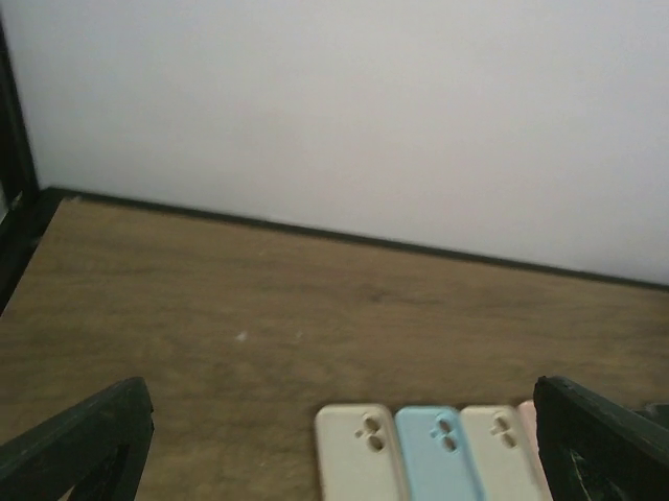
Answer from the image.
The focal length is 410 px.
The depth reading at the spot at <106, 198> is 0.51 meters.
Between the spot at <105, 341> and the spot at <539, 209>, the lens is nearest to the spot at <105, 341>.
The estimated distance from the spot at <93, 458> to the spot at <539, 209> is 0.67 meters.
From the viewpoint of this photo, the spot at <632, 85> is 0.49 meters away.
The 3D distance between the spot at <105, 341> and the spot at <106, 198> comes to 0.21 meters.
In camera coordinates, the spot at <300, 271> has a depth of 0.51 meters.
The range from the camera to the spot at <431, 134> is 0.51 meters.
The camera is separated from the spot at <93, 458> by 0.07 meters.
